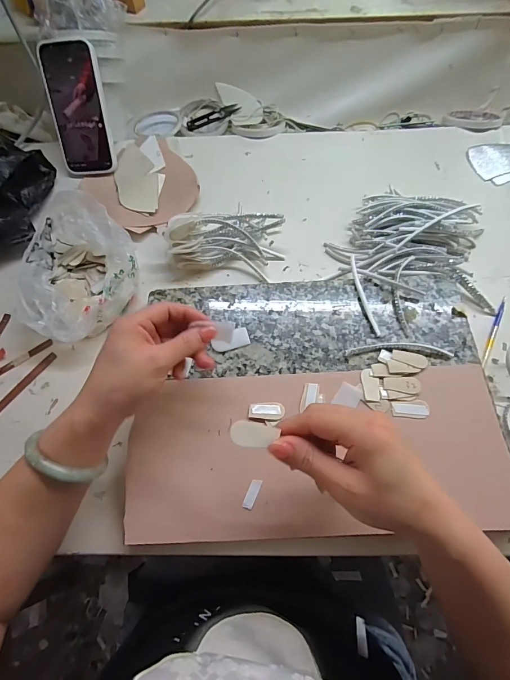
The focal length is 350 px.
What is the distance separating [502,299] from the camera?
17.10 inches

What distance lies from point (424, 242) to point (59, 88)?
1.857 feet

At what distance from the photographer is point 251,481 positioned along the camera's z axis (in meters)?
0.340

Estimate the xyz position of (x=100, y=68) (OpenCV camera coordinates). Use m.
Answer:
(-0.224, -0.395, 0.506)

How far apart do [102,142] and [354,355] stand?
0.491 meters

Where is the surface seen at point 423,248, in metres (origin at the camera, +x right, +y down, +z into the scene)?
(0.217, -0.118, 0.450)

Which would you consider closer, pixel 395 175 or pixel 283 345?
pixel 283 345

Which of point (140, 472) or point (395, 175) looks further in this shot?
point (395, 175)

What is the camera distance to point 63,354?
1.434 ft

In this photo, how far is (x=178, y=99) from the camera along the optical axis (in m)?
0.632

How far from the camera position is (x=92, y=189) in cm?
53.5

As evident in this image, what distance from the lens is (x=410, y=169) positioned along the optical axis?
1.745 ft

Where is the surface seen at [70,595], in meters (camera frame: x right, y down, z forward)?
(-0.486, 0.674, 0.917)

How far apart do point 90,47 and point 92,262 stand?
11.89 inches

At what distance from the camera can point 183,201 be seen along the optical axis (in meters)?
0.517

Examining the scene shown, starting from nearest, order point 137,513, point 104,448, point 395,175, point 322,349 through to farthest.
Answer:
point 104,448, point 137,513, point 322,349, point 395,175

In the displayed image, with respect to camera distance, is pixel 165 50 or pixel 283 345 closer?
pixel 283 345

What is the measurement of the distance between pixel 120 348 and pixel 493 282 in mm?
456

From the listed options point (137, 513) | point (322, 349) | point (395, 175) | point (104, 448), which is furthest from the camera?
point (395, 175)

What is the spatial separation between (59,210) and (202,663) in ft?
1.644

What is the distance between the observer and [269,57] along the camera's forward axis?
0.589 m

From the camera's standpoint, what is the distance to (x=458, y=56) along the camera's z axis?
0.572 m

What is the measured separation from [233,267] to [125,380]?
24.6 centimetres
